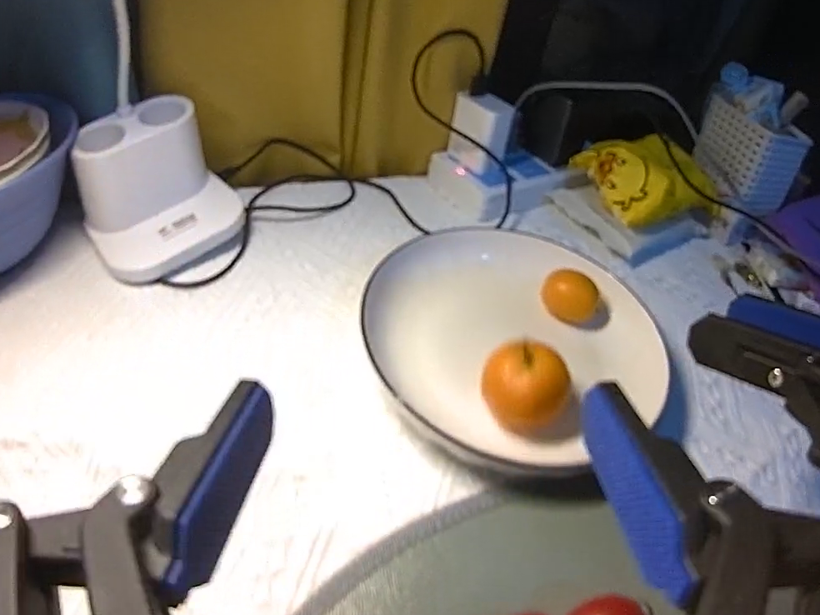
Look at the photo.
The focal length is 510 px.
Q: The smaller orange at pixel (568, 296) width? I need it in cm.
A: 3.8
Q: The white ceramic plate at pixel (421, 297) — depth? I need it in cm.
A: 30.1
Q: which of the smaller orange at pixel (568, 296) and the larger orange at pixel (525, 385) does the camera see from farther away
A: smaller orange
